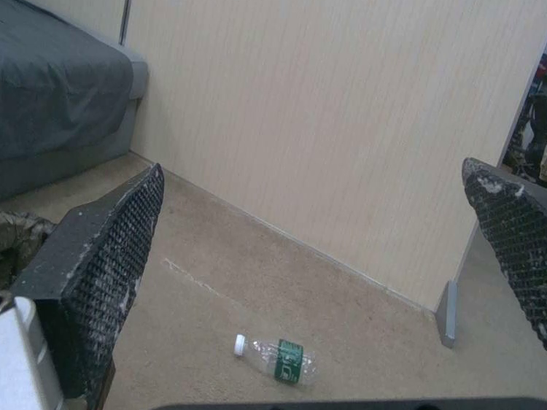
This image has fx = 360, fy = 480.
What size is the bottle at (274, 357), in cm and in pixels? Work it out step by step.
Real size ≈ 19.7 cm
Edges: (235, 344), (315, 371)
Size in pixels = √((315 − 235)² + (371 − 344)²) = 84 px
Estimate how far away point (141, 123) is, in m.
1.389
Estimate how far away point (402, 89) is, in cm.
113.1
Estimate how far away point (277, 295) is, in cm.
101.5
